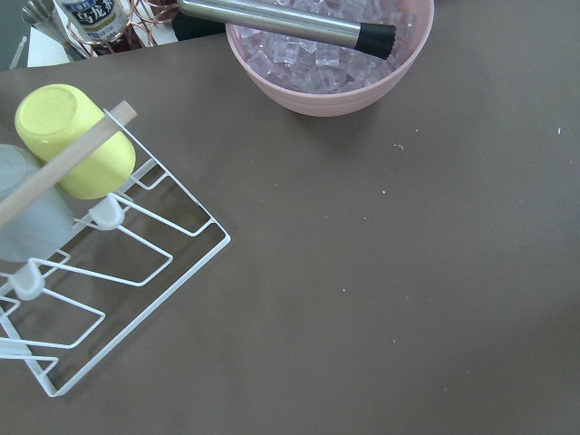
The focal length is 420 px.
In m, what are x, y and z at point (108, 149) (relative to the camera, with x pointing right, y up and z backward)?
(-0.151, 0.059, -0.351)

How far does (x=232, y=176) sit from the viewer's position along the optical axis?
46.5cm

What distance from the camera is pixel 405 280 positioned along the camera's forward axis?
1.354 ft

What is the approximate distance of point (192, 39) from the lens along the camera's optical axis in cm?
52.5

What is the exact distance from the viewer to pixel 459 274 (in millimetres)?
409

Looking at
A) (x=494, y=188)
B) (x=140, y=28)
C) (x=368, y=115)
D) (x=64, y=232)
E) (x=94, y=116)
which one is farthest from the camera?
(x=140, y=28)

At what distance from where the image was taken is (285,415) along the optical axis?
387mm

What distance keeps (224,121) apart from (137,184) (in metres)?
0.121

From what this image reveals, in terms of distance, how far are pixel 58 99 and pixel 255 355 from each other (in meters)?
0.278

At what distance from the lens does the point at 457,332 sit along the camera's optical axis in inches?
15.52

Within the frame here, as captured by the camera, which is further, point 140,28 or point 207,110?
point 140,28

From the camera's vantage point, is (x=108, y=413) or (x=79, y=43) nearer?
(x=108, y=413)

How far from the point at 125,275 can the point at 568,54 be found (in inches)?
21.33

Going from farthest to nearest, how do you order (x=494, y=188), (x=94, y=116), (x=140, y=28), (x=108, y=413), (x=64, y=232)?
(x=140, y=28) → (x=494, y=188) → (x=108, y=413) → (x=64, y=232) → (x=94, y=116)

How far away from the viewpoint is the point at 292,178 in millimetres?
457

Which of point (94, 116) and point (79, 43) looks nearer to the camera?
point (94, 116)

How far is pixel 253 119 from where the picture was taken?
483 millimetres

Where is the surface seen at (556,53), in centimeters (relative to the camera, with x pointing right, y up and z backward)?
(29.8, 18.6, -47.0)

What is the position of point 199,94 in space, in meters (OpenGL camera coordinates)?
(-0.107, 0.149, -0.500)

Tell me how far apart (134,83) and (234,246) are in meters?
0.246

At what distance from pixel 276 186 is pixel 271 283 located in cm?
10.5

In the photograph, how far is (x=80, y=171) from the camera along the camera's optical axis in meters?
0.347

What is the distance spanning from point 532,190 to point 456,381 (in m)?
0.206
